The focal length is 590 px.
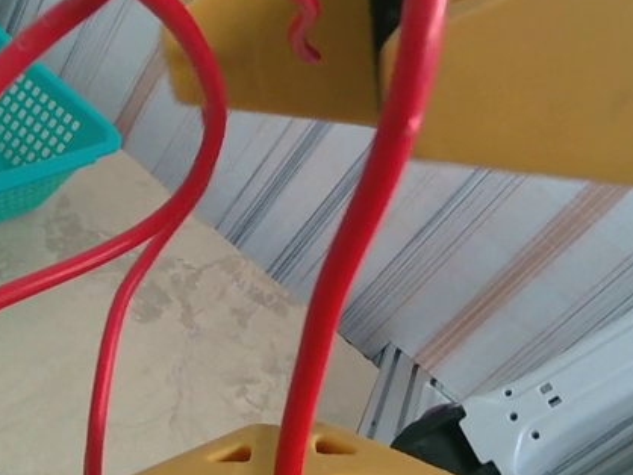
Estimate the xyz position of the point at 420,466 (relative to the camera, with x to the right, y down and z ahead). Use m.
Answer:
(0.013, 0.029, 0.076)

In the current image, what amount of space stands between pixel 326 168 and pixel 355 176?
38 mm

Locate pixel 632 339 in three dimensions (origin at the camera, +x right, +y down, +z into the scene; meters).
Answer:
(0.213, 0.069, 0.413)

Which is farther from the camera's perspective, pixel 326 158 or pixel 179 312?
pixel 326 158

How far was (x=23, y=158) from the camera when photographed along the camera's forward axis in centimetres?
56.5

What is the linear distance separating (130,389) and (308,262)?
14.28 inches

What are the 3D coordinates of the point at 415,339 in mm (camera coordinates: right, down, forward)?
(130, 135, 793)

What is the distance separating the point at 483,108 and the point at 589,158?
0.01 metres

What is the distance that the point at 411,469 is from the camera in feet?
0.24

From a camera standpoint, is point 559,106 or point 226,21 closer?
point 559,106

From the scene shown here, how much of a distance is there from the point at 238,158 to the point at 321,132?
12.1cm

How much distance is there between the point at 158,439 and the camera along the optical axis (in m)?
0.46

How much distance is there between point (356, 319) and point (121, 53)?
0.48 metres

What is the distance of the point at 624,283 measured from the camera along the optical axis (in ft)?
2.31

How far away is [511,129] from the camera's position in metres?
0.07

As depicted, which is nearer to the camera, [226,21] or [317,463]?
[317,463]

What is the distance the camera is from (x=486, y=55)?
0.225 feet

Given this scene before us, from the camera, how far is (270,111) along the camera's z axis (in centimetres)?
12.5

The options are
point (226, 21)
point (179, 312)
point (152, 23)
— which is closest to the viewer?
point (226, 21)

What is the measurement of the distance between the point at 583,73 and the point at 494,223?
67.7cm

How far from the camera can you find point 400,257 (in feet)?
2.50

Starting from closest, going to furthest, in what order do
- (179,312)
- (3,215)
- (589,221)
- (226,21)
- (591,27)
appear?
(591,27), (226,21), (3,215), (179,312), (589,221)

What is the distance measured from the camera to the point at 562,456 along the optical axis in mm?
423
